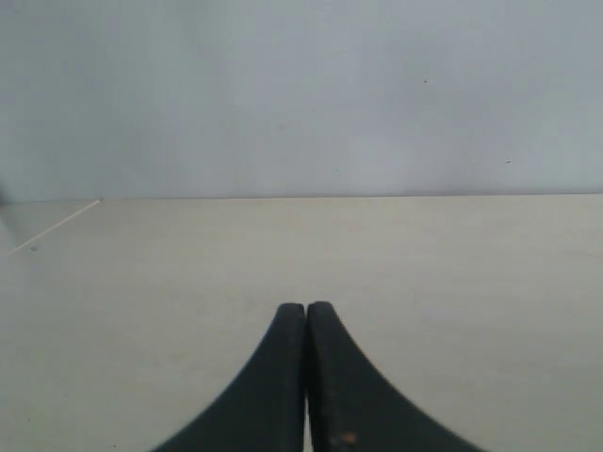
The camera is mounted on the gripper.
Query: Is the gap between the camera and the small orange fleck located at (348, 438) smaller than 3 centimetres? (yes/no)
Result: No.
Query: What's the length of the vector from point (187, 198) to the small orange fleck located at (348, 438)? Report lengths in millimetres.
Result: 870 millimetres.
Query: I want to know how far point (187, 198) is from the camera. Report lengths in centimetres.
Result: 90.2 centimetres.
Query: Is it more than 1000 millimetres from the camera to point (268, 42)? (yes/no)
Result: No.
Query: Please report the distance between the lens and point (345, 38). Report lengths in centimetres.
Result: 63.2 centimetres.
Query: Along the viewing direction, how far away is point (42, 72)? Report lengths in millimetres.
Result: 883 millimetres.
